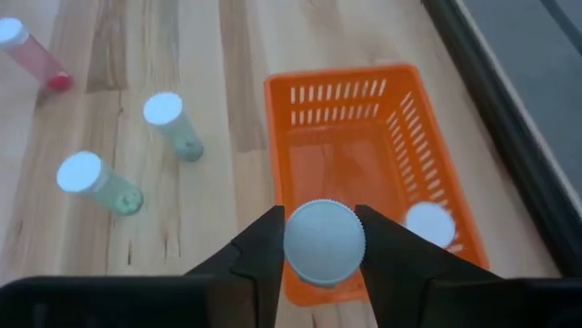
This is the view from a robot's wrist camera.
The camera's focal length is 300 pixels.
Prompt: Do you see an orange basket anywhere? True or false?
Response: true

Prompt: Is the surface at (159, 268) located more distant from the camera compared to the surface at (48, 88)? True or false?
Response: false

